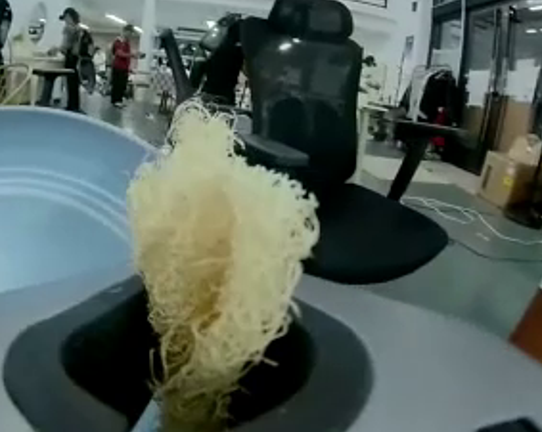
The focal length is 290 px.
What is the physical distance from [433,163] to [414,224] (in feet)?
12.428

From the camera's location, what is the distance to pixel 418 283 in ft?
4.648

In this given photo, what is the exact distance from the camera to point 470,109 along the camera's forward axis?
3837 mm

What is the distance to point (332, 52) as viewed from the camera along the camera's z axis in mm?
974

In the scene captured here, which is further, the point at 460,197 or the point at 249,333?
the point at 460,197

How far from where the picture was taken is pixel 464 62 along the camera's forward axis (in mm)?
3795

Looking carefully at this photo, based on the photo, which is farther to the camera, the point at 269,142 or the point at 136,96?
the point at 136,96

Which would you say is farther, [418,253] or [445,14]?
[445,14]

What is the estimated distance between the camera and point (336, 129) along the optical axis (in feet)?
3.371

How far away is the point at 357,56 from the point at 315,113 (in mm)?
324

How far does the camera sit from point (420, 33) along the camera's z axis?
428.4 cm

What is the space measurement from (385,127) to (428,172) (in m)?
1.992

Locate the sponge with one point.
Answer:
[213, 241]

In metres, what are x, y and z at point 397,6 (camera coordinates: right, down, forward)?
(2.724, -3.803, 4.628)

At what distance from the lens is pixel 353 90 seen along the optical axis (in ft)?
3.406

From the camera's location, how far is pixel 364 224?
0.842 meters

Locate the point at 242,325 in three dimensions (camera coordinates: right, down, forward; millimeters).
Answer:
(-7, 32, 87)

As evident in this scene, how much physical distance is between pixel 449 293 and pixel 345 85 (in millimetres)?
1084
